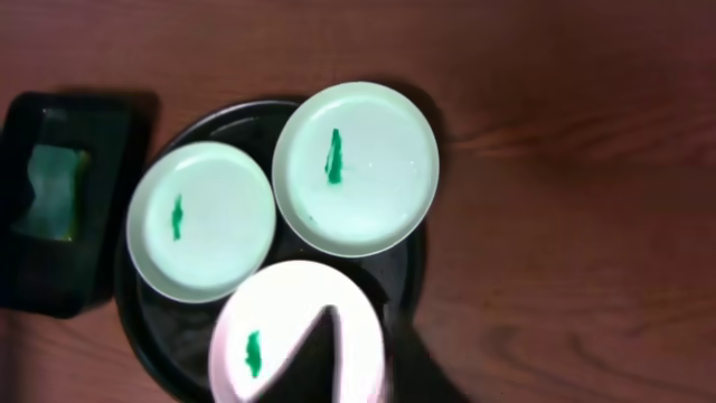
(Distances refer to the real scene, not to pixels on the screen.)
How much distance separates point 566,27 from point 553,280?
0.289 meters

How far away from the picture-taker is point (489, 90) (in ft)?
1.365

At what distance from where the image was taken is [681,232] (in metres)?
0.361

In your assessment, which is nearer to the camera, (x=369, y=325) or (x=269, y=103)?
(x=369, y=325)

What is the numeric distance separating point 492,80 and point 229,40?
339mm

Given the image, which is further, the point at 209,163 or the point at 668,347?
the point at 209,163

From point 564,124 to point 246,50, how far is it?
39.6cm

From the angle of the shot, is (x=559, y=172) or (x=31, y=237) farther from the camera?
(x=31, y=237)

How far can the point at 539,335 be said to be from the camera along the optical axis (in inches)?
14.29

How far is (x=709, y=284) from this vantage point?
349 mm

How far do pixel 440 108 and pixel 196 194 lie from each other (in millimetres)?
309

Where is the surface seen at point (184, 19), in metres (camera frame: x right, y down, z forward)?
(-0.235, -0.248, 0.496)

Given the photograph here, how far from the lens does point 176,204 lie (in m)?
0.442

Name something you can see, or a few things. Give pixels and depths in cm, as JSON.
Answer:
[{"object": "white plate", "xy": [280, 336], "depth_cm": 39.3}]

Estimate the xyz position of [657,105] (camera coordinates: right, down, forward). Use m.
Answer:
(0.325, -0.101, 0.386)

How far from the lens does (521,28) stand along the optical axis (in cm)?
42.3

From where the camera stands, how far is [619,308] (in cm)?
35.6

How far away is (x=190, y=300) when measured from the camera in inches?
15.81
